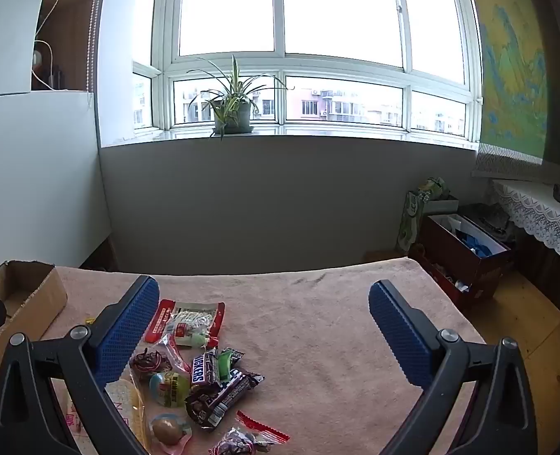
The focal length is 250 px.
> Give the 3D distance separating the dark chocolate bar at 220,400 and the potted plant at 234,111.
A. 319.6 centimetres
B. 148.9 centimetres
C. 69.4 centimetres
C
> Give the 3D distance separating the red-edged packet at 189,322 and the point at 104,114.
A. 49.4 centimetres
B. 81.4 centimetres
B
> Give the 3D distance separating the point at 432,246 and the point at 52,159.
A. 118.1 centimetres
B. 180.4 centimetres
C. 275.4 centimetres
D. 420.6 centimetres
A
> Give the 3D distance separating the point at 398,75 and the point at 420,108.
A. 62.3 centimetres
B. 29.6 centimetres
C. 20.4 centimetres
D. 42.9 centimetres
B
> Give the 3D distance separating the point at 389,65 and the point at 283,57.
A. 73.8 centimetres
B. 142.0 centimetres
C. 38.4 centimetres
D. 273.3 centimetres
A
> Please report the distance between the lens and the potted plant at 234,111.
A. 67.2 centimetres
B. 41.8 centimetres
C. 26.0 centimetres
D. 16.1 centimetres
A
